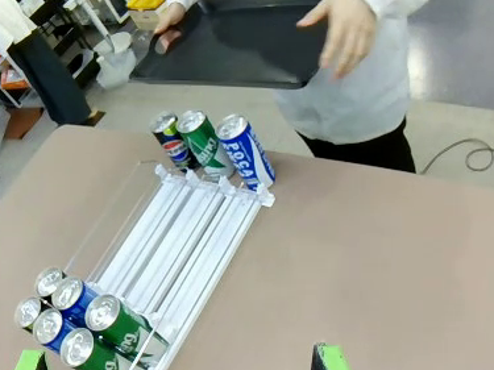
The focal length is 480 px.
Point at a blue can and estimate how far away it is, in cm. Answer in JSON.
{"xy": [73, 299], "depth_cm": 61.4}
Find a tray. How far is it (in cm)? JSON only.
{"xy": [241, 40], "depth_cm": 76.5}
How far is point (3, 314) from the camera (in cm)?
88.9
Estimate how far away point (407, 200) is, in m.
0.633
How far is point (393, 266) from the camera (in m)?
0.588
